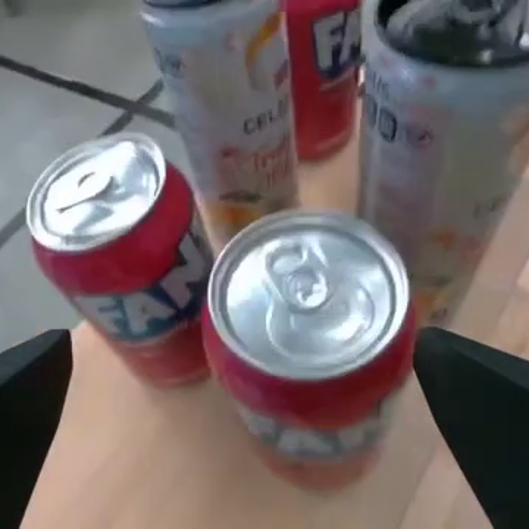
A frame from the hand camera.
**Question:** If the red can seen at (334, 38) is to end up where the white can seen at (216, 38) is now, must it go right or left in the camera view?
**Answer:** Left

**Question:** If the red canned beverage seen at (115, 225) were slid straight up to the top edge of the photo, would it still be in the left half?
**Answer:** Yes

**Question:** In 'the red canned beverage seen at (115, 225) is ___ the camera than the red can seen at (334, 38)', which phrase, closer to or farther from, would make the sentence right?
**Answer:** Closer to

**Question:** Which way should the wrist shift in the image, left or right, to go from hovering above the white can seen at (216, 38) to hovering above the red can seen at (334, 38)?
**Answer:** Right

